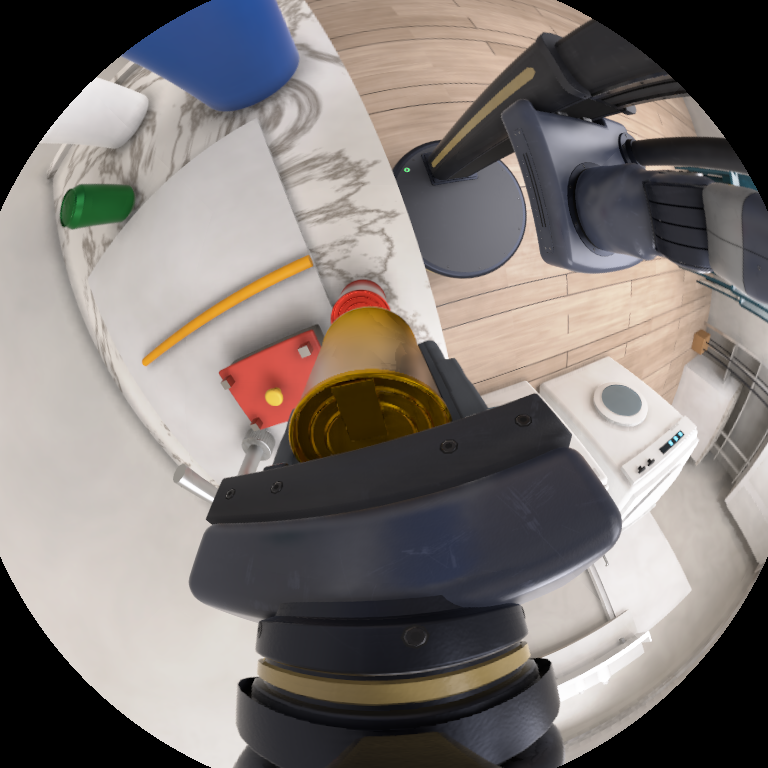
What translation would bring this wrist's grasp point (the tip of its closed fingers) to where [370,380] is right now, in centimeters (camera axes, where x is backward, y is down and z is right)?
(7.8, 0.6, 0.2)

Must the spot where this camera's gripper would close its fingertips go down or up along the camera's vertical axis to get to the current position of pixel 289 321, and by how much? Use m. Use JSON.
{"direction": "up", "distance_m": 0.076}

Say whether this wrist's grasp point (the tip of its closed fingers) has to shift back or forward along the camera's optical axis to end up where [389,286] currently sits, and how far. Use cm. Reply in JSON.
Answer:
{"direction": "forward", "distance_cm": 15.4}

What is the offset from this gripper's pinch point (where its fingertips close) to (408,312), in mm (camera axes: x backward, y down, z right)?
(-174, -89, 39)

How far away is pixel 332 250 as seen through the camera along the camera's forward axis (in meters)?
0.281

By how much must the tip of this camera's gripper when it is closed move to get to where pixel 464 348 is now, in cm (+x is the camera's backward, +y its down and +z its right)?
(-117.2, -18.7, 44.5)

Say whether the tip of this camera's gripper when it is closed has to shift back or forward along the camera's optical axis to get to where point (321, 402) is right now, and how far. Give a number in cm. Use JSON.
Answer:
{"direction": "back", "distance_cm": 7.2}

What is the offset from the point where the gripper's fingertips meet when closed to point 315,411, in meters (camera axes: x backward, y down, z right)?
(0.070, 0.016, -0.018)

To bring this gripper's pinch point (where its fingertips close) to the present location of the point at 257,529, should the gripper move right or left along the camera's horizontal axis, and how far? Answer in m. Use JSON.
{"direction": "left", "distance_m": 0.028}

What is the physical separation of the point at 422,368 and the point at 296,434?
0.178ft

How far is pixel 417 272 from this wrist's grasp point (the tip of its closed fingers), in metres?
0.206

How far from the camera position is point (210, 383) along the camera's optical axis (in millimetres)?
353

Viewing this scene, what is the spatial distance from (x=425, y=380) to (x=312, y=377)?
0.137 feet

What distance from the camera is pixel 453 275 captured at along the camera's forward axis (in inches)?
34.98

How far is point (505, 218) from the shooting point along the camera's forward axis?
0.762 metres

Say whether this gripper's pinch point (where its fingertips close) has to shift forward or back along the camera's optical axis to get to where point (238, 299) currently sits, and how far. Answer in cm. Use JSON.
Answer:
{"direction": "forward", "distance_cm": 12.2}

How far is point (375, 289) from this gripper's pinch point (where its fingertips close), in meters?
0.140

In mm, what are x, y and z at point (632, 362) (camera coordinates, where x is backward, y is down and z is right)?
(-1455, -188, 2174)

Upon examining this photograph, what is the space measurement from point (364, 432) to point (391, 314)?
0.081 m

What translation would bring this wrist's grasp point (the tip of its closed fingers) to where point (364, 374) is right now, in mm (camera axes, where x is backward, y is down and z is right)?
(81, 4, 0)
